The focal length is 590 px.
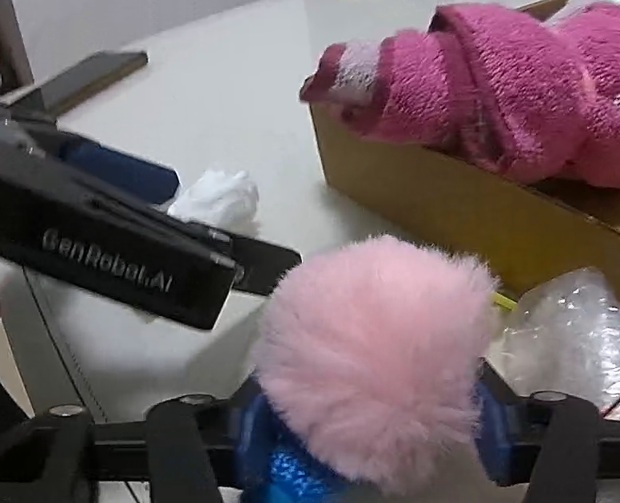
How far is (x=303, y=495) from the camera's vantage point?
4.38 inches

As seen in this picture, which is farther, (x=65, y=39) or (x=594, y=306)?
(x=65, y=39)

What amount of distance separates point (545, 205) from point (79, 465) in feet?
0.46

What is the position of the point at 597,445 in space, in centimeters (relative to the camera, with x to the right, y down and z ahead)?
(4.2, 2.9, 7.8)

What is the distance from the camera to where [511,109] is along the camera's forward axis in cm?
17.9

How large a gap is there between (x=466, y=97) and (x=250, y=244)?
0.277ft

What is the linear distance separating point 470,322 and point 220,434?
0.179ft

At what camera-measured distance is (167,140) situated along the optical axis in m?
0.35

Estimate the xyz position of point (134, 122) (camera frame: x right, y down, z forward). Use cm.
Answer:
(-12.0, -8.6, 38.6)

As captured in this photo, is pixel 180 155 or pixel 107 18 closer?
pixel 180 155

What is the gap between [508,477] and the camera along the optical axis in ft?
0.31

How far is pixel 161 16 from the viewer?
1.48 meters

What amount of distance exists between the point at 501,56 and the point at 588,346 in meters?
0.10

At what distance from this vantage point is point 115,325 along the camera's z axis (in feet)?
0.71

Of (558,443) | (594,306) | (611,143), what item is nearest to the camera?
(558,443)

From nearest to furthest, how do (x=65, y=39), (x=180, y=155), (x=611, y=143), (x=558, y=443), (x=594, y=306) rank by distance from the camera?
(x=558, y=443) → (x=594, y=306) → (x=611, y=143) → (x=180, y=155) → (x=65, y=39)

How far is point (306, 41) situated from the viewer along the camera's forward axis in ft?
1.54

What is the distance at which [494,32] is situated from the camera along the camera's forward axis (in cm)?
18.4

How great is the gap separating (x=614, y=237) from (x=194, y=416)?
0.12 m

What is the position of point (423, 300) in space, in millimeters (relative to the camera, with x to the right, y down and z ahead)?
(23, 10, 119)

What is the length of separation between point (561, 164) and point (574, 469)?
152 millimetres

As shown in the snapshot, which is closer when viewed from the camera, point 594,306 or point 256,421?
point 256,421

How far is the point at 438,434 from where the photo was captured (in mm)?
111
